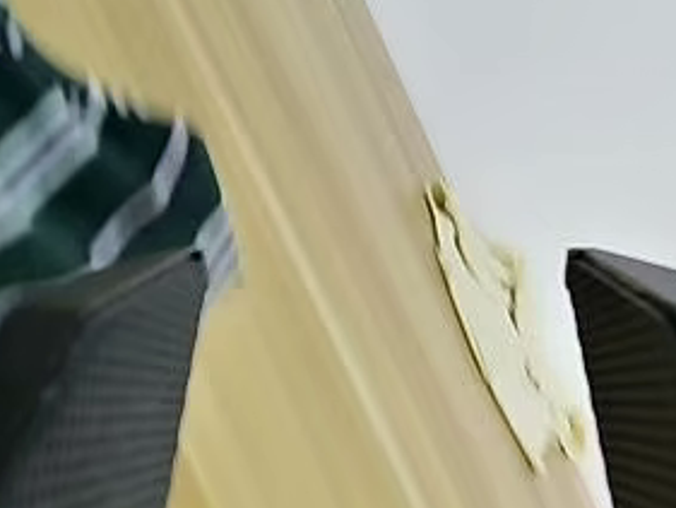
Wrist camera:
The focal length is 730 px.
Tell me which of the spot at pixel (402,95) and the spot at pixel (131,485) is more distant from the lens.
the spot at pixel (402,95)
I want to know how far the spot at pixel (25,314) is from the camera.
7.0 cm
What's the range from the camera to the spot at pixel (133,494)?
7.8 cm
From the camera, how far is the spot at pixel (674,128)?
56.9 cm
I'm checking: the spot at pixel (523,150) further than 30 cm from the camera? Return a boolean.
true
